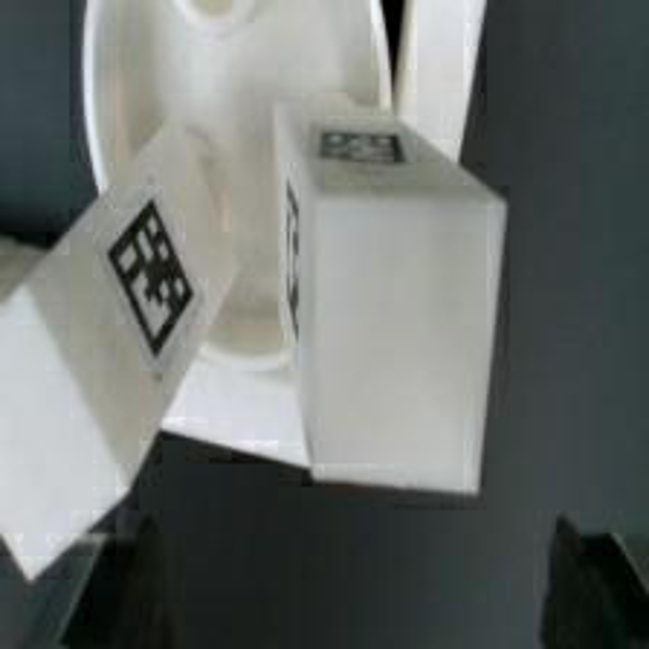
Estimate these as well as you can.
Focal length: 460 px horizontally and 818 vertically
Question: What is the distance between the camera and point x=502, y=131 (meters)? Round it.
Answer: It's roughly 0.17 meters from the lens.

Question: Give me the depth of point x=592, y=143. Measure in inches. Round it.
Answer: Approximately 7 inches.

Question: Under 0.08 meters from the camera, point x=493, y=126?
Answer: No

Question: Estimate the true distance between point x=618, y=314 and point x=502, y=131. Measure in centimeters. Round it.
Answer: About 7 centimeters, straight-line.

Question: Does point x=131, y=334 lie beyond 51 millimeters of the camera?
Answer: Yes

